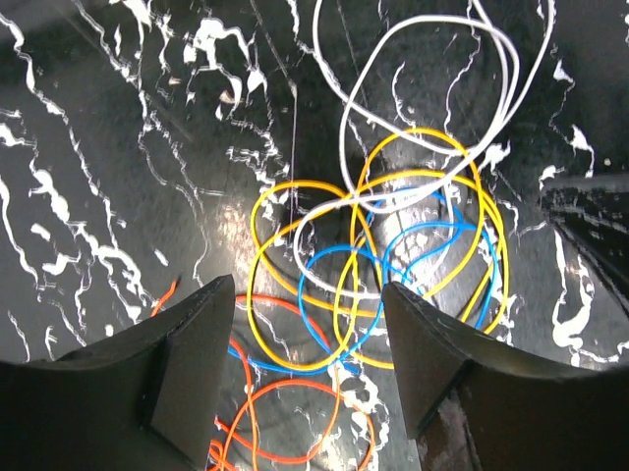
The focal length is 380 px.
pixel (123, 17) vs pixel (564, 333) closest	pixel (123, 17)
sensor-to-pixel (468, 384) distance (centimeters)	7.4
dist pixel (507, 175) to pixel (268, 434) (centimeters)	20.7
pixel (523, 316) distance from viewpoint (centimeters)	21.3
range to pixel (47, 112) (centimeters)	19.5
